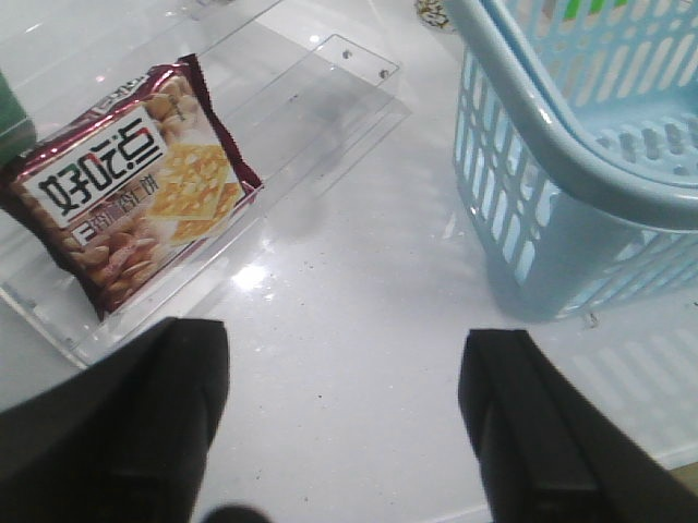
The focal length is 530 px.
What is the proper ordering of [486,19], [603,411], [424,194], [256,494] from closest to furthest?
1. [486,19]
2. [256,494]
3. [603,411]
4. [424,194]

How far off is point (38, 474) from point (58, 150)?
0.916 ft

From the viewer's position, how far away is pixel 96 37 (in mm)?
557

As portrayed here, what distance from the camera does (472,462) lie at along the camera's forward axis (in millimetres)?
325

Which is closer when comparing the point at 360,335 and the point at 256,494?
the point at 256,494

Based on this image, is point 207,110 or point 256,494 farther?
point 207,110

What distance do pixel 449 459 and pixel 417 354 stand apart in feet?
0.223

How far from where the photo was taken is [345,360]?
361 millimetres

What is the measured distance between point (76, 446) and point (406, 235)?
1.164 ft

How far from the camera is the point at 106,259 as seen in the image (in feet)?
1.114

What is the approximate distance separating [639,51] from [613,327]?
227 mm

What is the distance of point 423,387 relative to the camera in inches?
13.78

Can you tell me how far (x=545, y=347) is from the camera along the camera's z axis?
365mm

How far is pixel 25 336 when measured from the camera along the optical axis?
0.375m

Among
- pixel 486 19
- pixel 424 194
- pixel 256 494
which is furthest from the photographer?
pixel 424 194

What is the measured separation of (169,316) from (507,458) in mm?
335

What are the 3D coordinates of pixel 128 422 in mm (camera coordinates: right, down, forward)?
(-34, 28, 83)

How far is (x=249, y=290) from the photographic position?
392 mm

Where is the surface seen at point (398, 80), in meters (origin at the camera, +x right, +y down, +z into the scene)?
(0.047, -0.151, 0.514)

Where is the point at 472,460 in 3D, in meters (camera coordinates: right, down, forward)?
(0.074, 0.135, 0.325)

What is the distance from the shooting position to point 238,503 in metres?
0.315

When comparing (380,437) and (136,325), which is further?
(136,325)

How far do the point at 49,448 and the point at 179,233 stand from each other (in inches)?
12.58
